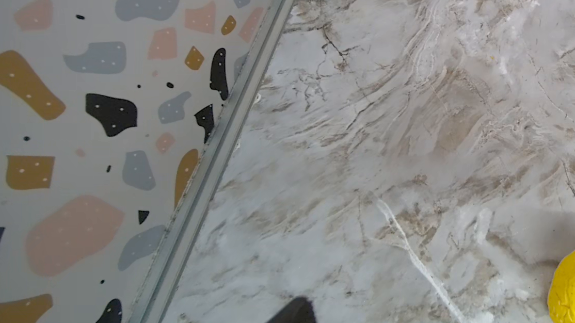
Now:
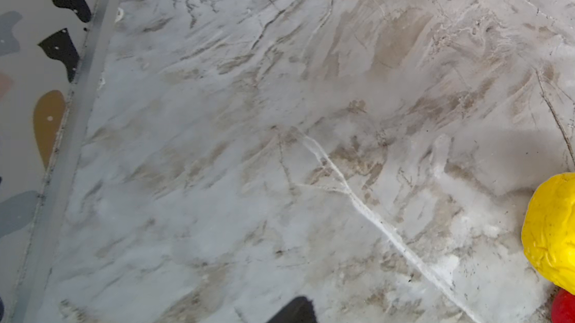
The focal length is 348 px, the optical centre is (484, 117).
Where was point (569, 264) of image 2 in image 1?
out of view
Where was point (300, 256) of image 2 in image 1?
[364, 298]
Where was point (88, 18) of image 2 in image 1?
[225, 97]
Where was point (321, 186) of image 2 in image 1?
[387, 241]
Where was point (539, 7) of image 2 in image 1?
[567, 113]
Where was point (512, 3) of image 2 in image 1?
[545, 108]
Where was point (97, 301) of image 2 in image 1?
[206, 317]
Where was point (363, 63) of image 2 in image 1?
[428, 146]
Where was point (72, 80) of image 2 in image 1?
[206, 142]
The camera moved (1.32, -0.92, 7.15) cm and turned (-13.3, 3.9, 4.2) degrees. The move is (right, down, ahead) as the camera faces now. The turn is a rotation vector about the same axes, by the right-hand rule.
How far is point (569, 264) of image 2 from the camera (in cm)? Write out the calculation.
Same point in image 1: out of view, so can't triangulate
Depth by eye ~ 18.5 cm
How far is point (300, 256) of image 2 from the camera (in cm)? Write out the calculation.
Same point in image 1: (364, 298)
Lens distortion: small, but non-square pixels can throw off triangulation
Depth by eye ~ 23.5 cm
